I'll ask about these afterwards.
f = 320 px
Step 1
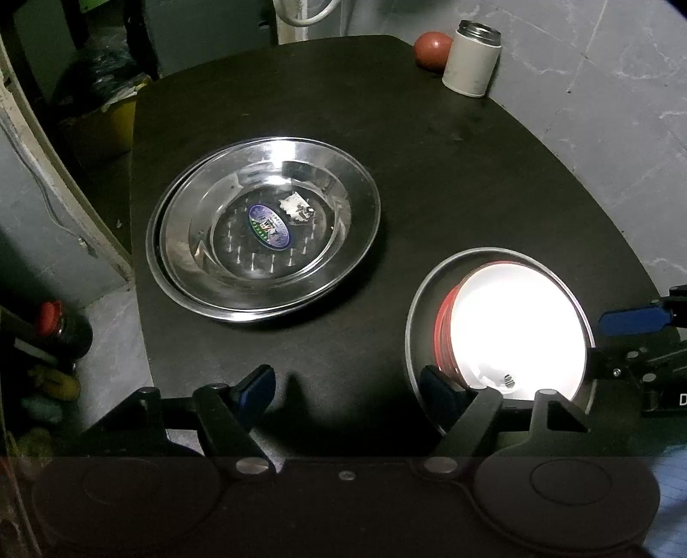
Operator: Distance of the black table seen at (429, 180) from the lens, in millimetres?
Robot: 281 millimeters
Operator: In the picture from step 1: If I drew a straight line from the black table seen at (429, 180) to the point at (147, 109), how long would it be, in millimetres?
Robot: 400 millimeters
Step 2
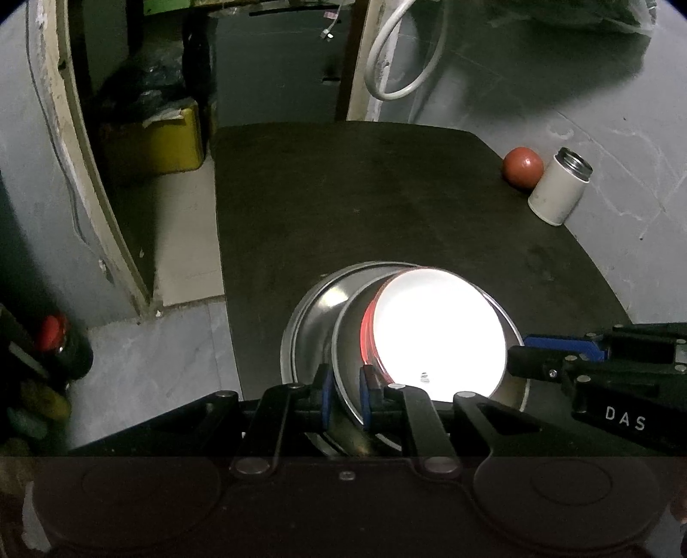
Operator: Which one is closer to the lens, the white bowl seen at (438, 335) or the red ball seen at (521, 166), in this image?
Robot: The white bowl
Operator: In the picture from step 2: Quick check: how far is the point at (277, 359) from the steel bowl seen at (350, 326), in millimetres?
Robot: 75 millimeters
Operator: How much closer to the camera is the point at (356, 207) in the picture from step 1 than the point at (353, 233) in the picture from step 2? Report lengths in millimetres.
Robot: 89 millimeters
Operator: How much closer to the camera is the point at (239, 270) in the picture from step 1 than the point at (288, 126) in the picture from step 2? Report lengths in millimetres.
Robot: 219 millimeters
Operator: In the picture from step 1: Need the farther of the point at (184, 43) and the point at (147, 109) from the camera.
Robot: The point at (184, 43)
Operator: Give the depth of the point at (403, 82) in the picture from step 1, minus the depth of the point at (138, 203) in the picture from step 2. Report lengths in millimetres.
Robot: -949 millimeters
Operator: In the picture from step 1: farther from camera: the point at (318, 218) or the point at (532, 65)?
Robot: The point at (532, 65)
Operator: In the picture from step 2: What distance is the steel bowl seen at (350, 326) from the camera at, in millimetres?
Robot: 182 millimeters
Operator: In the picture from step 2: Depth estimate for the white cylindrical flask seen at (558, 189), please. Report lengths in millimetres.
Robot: 368 millimeters
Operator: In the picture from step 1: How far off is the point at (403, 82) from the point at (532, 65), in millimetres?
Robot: 186 millimeters
